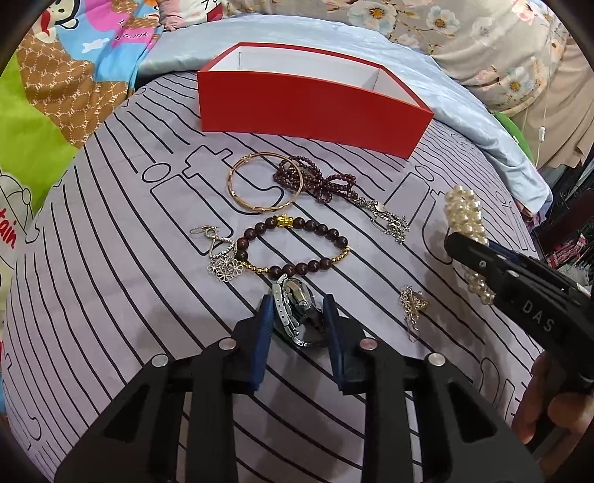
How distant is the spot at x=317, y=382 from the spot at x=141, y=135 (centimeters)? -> 26.9
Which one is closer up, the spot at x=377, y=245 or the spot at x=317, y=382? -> spot at x=317, y=382
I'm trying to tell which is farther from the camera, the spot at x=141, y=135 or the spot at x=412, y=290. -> spot at x=141, y=135
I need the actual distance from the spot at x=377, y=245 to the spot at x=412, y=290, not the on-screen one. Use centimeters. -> 4.3
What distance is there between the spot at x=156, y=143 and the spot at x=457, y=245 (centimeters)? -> 27.2
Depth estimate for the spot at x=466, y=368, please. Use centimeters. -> 11.8
